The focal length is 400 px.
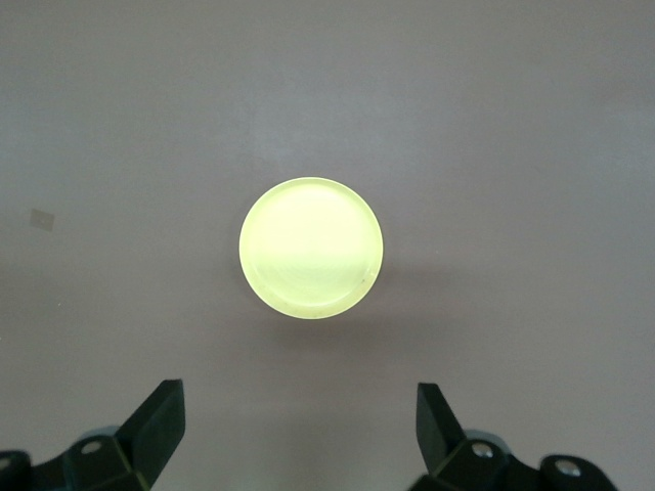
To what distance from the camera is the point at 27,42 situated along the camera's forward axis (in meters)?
0.494

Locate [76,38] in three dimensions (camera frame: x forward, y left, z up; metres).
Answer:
(0.493, 0.319, 0.263)

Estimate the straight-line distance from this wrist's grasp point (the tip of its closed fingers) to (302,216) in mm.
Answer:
374

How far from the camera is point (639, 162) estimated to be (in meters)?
0.517

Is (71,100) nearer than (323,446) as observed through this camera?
Yes

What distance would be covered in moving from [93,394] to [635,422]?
77.5 cm

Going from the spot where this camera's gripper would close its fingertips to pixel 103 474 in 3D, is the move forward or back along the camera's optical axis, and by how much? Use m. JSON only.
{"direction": "back", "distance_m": 0.069}

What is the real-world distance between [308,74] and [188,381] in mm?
446

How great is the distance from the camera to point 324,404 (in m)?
0.560

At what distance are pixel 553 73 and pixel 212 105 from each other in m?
0.438

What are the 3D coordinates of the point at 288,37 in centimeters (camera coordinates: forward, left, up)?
(49.5, 5.3, 26.4)

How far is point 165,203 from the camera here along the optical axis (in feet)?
1.711

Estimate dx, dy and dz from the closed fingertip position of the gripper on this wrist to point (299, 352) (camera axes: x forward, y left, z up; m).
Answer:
(0.386, 0.032, -0.087)

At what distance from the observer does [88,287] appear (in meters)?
0.536

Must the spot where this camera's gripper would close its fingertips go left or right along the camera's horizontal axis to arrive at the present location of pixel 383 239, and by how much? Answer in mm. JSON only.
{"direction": "right", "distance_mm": 82}

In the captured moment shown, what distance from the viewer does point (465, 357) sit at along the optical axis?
21.69 inches

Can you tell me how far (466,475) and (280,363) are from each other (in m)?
0.481

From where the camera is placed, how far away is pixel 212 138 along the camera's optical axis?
51.1 centimetres

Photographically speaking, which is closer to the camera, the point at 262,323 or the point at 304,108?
the point at 304,108

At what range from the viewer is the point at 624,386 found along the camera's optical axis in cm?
55.7

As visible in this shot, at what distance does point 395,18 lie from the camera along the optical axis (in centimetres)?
49.2

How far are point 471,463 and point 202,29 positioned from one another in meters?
0.549

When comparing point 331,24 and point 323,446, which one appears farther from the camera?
point 323,446

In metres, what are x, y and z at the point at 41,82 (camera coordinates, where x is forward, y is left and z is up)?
(0.500, 0.368, 0.210)

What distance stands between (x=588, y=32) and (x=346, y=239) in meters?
0.403
